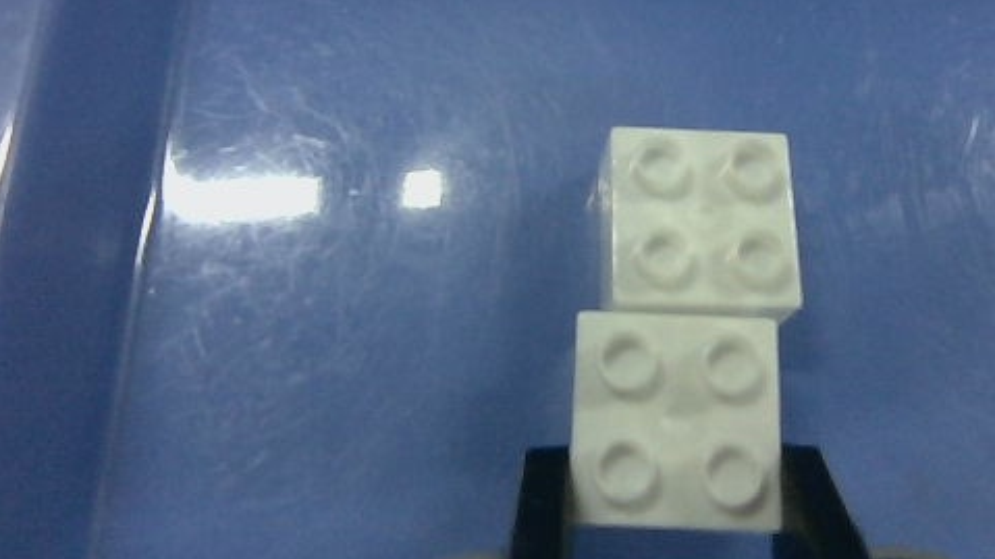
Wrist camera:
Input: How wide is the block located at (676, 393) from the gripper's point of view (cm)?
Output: Looks like 3.1cm.
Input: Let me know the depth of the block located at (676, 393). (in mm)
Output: It's roughly 148mm from the lens.
